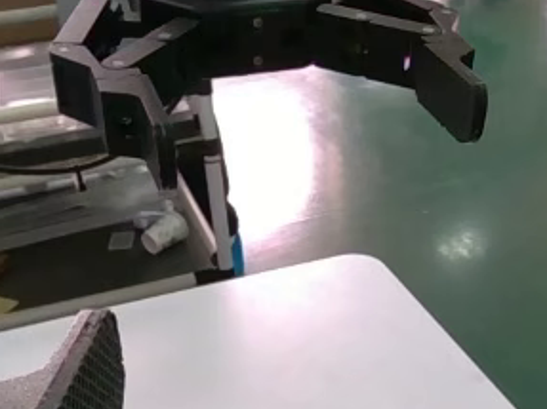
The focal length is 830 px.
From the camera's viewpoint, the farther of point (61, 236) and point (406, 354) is point (61, 236).
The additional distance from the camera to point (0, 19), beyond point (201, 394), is 90.2 centimeters.
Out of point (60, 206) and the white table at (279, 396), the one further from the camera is point (60, 206).
